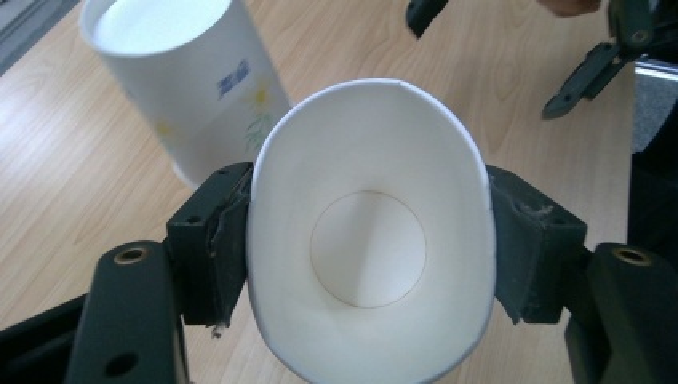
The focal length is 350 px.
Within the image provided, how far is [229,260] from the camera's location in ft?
0.271

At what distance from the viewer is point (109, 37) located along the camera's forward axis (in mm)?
115

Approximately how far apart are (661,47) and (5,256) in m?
0.447

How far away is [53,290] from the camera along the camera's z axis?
260mm

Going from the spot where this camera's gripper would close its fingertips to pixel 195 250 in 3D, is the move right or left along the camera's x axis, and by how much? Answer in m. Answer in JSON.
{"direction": "left", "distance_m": 0.040}

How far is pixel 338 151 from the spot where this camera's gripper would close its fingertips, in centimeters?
1.9

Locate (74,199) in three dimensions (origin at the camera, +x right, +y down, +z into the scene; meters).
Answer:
(-0.226, 0.006, 0.294)

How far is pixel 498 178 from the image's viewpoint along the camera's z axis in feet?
0.309

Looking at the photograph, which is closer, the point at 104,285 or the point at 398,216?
the point at 104,285

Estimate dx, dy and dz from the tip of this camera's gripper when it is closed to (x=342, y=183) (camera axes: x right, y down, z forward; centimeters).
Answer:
(-0.8, -0.5, 1.9)

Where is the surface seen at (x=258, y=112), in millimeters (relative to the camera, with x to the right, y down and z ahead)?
(-33, -33, 144)

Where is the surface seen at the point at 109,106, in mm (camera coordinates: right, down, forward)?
(-225, -84, 338)

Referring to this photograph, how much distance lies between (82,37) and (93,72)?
0.064 m

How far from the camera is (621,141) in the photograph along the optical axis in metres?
0.278

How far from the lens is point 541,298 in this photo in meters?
0.078

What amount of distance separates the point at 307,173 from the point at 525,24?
342mm

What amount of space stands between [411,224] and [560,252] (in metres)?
0.060

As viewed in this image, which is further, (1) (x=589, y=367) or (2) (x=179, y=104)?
(2) (x=179, y=104)

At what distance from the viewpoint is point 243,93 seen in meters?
0.133

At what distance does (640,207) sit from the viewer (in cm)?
31.2

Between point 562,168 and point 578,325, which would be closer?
point 578,325

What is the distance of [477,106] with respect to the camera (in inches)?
11.98

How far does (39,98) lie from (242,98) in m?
0.349

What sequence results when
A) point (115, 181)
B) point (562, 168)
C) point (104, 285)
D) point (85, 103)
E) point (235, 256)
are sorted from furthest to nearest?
point (85, 103) → point (115, 181) → point (562, 168) → point (235, 256) → point (104, 285)

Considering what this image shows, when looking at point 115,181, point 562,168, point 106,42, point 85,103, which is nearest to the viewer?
point 106,42

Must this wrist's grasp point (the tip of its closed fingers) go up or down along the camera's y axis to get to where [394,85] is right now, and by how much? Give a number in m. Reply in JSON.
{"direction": "up", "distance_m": 0.032}

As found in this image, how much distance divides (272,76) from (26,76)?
14.94 inches
